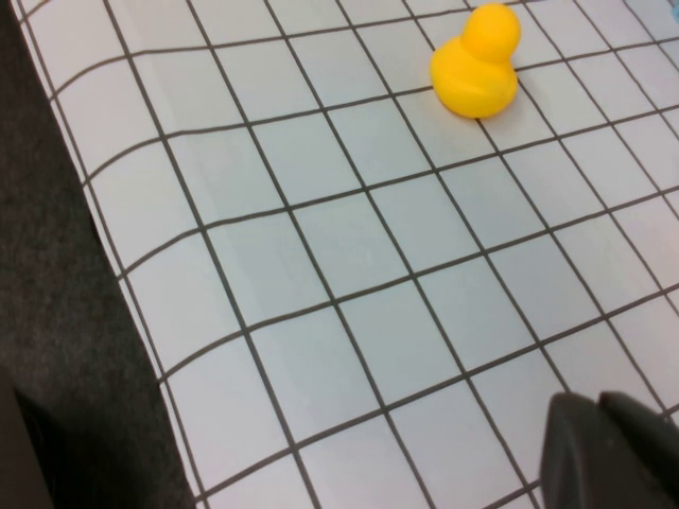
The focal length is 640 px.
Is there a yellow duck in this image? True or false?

True

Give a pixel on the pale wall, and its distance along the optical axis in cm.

Not found

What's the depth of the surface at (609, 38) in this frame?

39.1 cm

